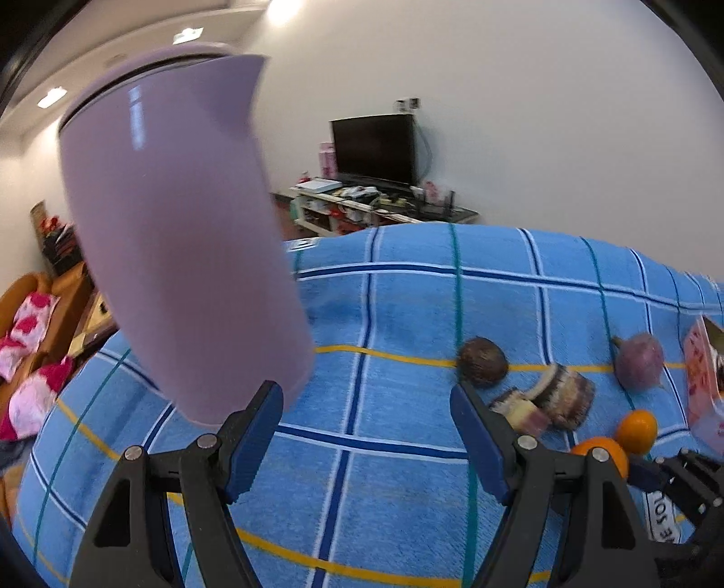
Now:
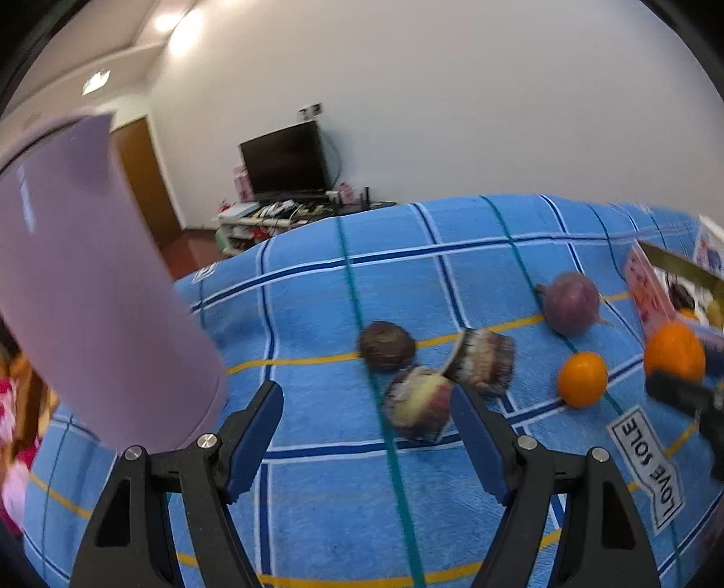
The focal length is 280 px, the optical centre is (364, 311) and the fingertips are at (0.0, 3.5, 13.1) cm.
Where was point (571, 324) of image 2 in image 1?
[637, 381]
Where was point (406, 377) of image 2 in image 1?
[506, 397]
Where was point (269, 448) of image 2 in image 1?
[352, 438]
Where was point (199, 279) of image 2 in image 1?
[297, 249]
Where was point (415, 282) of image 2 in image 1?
[514, 307]
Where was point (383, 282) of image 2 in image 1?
[486, 300]
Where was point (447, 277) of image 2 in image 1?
[543, 310]
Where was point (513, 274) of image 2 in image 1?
[597, 321]
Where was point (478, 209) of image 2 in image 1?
[578, 250]
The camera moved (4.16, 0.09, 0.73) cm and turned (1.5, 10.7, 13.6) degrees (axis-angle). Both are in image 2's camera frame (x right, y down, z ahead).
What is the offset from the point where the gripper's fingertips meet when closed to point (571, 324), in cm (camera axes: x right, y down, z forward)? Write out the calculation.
In image 1: (637, 381)
Lens distortion: too large to triangulate
Depth ≈ 16.5 cm
Right of the camera ≈ 15.3 cm
Down from the camera ≈ 0.9 cm
Offset = (right, down, depth) - fingertips = (15.3, 0.9, 16.5) - (0.0, 3.5, 13.1) = (15.3, -2.6, 3.4) cm
If I closed now, would that point be between the fingertips? no
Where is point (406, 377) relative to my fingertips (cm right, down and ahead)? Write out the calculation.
In image 1: (506, 397)
Lens distortion: too large to triangulate
Depth ≈ 14.4 cm
Right of the camera = (x - centre x) · depth / focal length = (406 - 364) · 14.4 / 280 = 2.2 cm
Down from the camera = (y - centre y) · depth / focal length = (377 - 311) · 14.4 / 280 = 3.4 cm
Offset = (right, down, depth) - fingertips = (2.2, 3.4, 14.4) - (0.0, 3.5, 13.1) = (2.2, -0.1, 1.3) cm
If I closed now, would that point be between the fingertips? maybe
